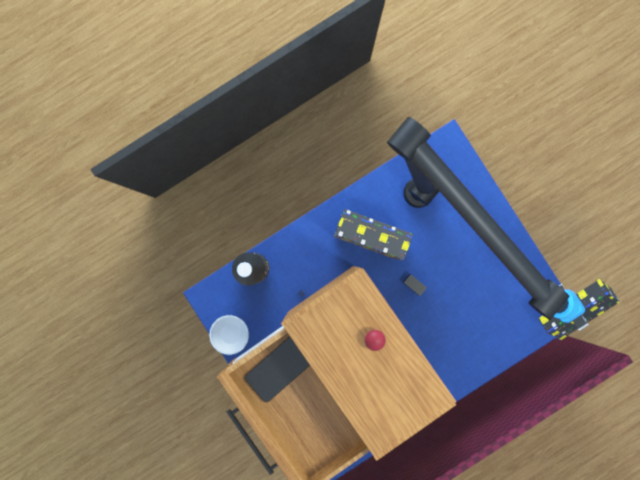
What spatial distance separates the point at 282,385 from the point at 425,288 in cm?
47.1

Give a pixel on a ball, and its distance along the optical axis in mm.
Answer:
[375,340], 1854 mm

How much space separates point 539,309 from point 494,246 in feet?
0.54

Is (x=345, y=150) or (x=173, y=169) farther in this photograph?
(x=345, y=150)

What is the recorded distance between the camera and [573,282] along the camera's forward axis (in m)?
3.01

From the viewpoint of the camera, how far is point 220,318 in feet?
7.50

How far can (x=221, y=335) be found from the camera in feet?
7.60

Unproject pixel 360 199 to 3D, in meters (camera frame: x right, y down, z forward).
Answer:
(0.101, -0.101, 2.328)

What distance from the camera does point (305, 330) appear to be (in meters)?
1.90

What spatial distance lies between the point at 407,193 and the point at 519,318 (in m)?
0.42

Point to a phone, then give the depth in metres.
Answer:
[277, 370], 2.022 metres

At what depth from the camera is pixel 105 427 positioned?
9.855 feet

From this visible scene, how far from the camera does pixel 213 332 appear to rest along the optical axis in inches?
90.61

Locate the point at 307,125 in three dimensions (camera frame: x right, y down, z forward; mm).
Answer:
(-40, -369, 3022)

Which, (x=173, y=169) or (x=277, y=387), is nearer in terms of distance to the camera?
(x=277, y=387)

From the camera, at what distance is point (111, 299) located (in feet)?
9.88

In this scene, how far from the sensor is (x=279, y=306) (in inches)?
91.44

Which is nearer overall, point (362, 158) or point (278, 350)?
point (278, 350)

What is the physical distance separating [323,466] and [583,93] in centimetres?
162.1
